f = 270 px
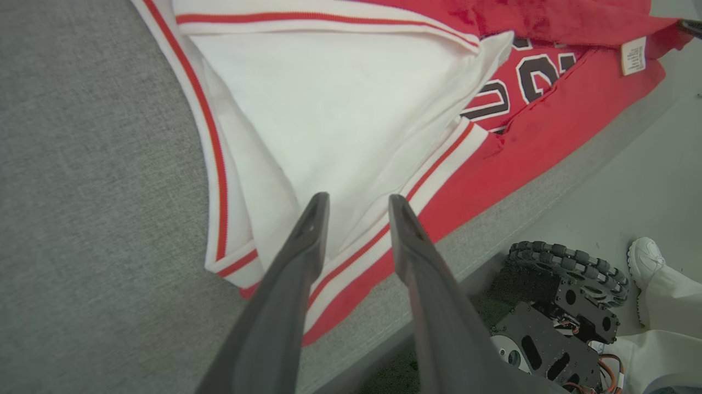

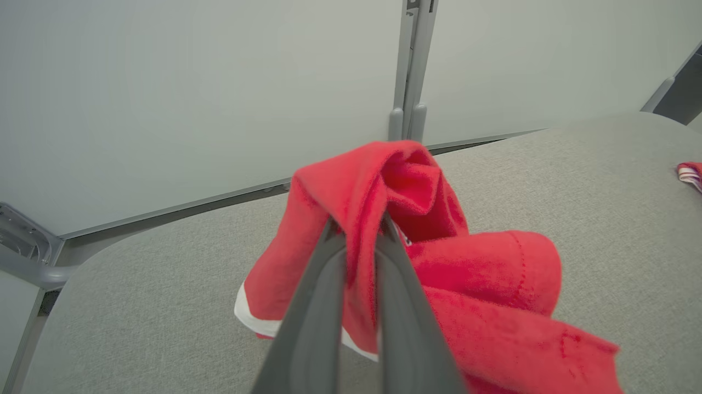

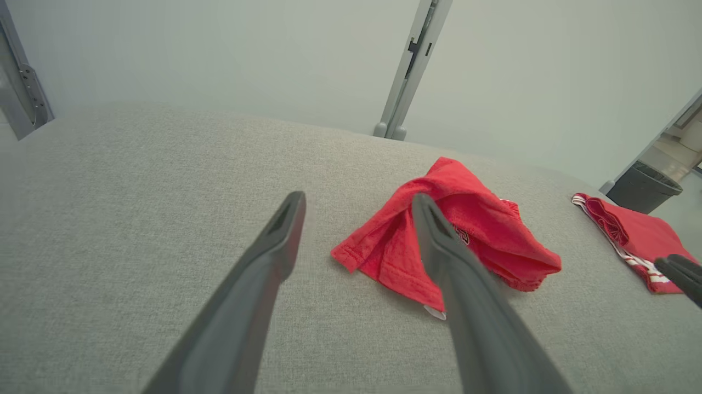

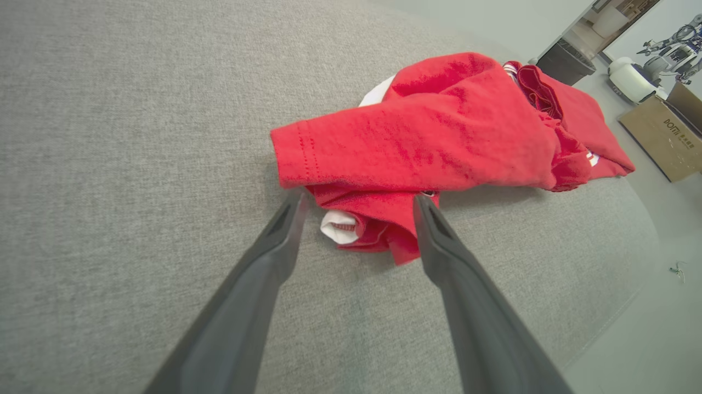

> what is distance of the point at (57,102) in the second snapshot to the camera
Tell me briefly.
Its depth is about 474 millimeters.
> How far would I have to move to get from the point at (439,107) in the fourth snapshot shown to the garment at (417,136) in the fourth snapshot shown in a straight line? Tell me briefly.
About 24 millimeters.
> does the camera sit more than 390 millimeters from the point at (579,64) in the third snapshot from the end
yes
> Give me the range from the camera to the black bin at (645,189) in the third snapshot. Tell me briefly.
1059 millimeters.
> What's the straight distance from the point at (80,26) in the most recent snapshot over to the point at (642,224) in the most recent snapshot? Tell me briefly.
Estimated: 644 millimeters.
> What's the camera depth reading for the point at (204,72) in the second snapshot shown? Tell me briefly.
Roughly 524 millimeters from the viewpoint.
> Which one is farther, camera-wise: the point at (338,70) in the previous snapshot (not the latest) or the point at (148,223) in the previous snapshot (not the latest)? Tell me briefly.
The point at (338,70) in the previous snapshot (not the latest) lies farther out.
